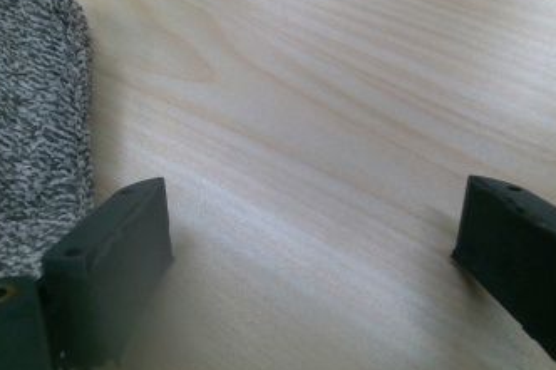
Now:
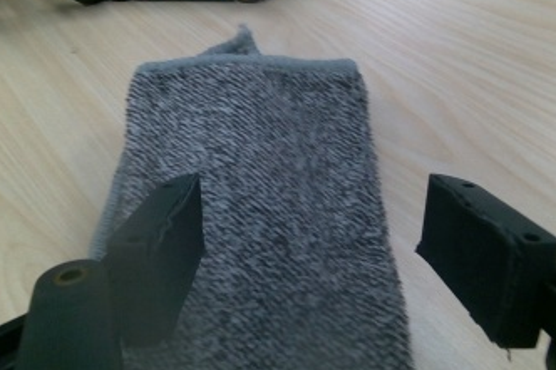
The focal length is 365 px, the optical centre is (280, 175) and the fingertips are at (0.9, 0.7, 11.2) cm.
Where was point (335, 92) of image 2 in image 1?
[22, 6]
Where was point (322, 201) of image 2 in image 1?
out of view
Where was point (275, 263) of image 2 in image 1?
out of view
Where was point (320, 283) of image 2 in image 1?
out of view
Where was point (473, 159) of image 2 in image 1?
[239, 75]
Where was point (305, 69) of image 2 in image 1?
out of view
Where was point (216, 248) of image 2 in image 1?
out of view
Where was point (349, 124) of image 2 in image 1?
[41, 44]
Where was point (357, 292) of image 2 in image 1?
[15, 263]
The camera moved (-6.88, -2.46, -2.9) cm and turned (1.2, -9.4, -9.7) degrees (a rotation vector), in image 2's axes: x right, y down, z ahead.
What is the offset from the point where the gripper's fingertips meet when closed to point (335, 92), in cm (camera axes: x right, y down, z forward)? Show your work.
Same point in image 1: (22, 6)
Lens distortion: small
Without the rotation = (22, 6) rotated by (-1.2, 9.4, 9.7) degrees = (132, -3)
Parallax in x = 132 - 335 = -203 px
Pixels from centre = 132 - 280 = -148 px
Depth = (focal length · move right - pixels from centre · move ahead) / parallax = (365 · (-6.88) - (-148) · (-2.9)) / (-203) = (-2511.2 - 429.2) / (-203) = -2940.4 / (-203) = 14.5 cm
Right of the camera = (x - centre x) · depth / focal length = (335 - 280) · 14.5 / 365 = 2.2 cm
Down from the camera = (y - centre y) · depth / focal length = (92 - 175) · 14.5 / 365 = -3.3 cm
From the fingertips = (right, down, depth) - fingertips = (2.2, -3.3, 14.5) - (0.9, 0.7, 11.2) = (1.3, -4.0, 3.3) cm
Between the fingers? no
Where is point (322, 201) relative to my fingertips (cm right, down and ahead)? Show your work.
Same point in image 1: out of view, so can't triangulate
Depth by eye ≈ 12.8 cm
Right of the camera = (x - centre x) · depth / focal length = (322 - 280) · 12.8 / 365 = 1.5 cm
Down from the camera = (y - centre y) · depth / focal length = (201 - 175) · 12.8 / 365 = 0.9 cm
From the fingertips = (right, down, depth) - fingertips = (1.5, 0.9, 12.8) - (0.9, 0.7, 11.2) = (0.6, 0.2, 1.6) cm
Between the fingers? maybe
